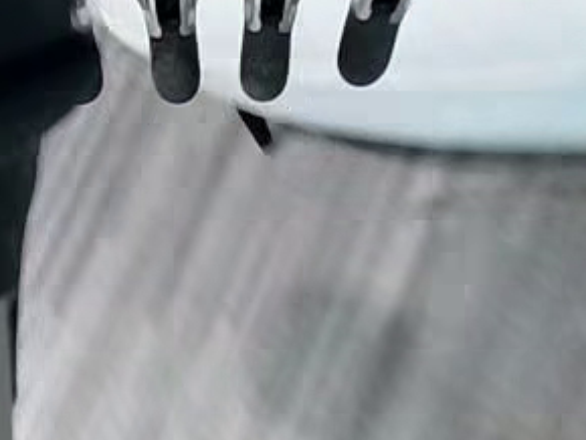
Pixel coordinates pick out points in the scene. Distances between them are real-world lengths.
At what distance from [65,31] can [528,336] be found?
663 mm

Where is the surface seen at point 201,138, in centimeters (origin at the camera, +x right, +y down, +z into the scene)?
(-13.6, -12.4, 95.0)

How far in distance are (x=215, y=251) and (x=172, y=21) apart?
0.727 m

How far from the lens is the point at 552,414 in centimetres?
63.3

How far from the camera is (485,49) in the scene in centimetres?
40.6

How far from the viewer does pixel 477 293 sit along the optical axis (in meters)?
0.698

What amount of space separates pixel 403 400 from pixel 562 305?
0.566 ft

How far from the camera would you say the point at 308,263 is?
792 millimetres

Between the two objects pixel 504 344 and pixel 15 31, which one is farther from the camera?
pixel 504 344

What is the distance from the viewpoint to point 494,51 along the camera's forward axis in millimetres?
404

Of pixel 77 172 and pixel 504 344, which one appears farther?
pixel 77 172

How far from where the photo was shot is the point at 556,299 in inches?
26.21

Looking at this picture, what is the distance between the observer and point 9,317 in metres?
0.078

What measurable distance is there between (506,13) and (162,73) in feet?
0.911

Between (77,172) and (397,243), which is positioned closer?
(397,243)

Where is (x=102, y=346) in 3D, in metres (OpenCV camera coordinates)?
(-0.275, 0.187, 0.891)

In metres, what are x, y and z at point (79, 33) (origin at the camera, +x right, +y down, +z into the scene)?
(-0.022, -0.019, 0.062)

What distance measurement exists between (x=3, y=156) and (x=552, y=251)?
2.243ft

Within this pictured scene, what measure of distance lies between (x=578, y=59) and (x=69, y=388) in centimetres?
76.9

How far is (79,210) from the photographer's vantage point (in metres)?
1.026

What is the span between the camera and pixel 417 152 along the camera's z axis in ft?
2.565

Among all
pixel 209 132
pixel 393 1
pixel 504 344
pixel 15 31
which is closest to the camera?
pixel 15 31

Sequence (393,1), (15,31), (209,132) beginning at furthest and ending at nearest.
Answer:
1. (209,132)
2. (393,1)
3. (15,31)
